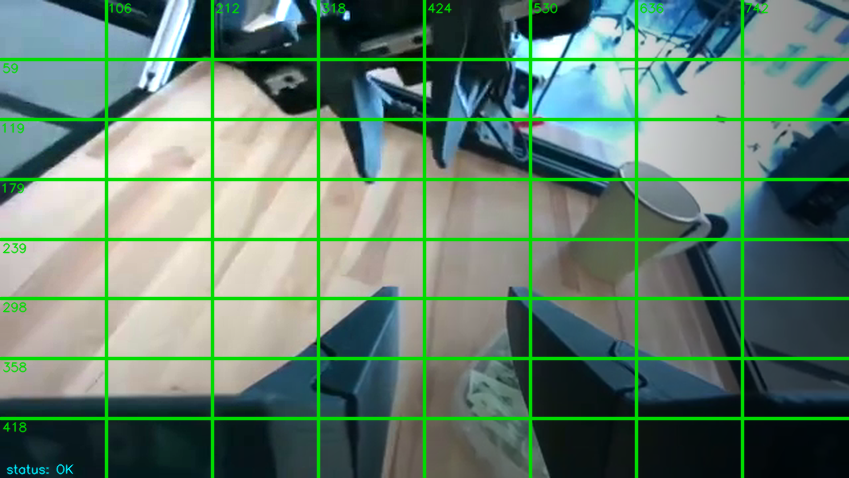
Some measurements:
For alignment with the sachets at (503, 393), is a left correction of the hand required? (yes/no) No.
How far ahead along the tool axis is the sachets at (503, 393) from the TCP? 6.2 inches.
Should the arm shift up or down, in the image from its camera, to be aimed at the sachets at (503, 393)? Down.
